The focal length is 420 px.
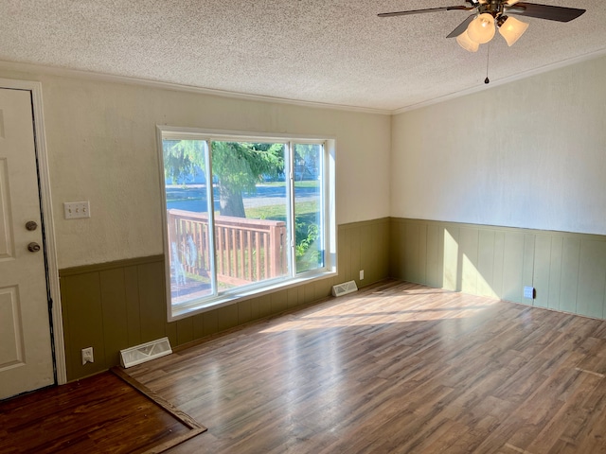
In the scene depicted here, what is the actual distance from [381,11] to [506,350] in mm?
2724

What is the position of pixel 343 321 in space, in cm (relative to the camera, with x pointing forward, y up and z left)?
(419, -93, -40)

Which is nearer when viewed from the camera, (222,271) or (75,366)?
(75,366)

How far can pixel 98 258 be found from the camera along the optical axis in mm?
3135

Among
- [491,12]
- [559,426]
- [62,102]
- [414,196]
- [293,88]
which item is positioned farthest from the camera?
[414,196]

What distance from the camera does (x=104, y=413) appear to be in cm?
263

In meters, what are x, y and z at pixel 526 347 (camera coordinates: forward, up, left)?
(3.48, -0.99, -1.84)

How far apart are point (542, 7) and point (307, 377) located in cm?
261

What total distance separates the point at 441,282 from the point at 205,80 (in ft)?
12.0

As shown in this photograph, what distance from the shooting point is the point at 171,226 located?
362 centimetres

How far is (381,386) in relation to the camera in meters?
2.89

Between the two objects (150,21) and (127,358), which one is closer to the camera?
(150,21)

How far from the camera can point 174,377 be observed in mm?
3070

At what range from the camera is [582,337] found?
12.0 ft

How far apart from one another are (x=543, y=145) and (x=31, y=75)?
449 cm

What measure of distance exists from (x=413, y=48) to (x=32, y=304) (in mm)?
3315

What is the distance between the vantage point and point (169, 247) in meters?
3.62

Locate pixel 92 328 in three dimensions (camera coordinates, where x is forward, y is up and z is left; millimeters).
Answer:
(3123, -751, 1555)

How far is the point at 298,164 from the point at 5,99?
271cm

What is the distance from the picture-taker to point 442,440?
7.52 feet

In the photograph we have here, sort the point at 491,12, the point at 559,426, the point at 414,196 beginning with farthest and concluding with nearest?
1. the point at 414,196
2. the point at 559,426
3. the point at 491,12

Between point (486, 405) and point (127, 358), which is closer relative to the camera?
point (486, 405)

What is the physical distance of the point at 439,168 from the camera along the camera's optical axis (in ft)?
17.0
